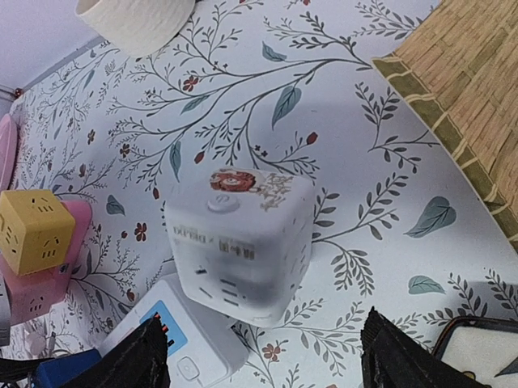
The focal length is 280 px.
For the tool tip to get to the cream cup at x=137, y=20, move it 108 mm to the left, 141 mm up and 178 mm forward.
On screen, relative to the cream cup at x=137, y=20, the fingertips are lower.
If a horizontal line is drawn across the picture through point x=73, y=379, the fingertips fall above it.
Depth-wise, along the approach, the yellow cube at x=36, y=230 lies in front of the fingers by 84 mm.
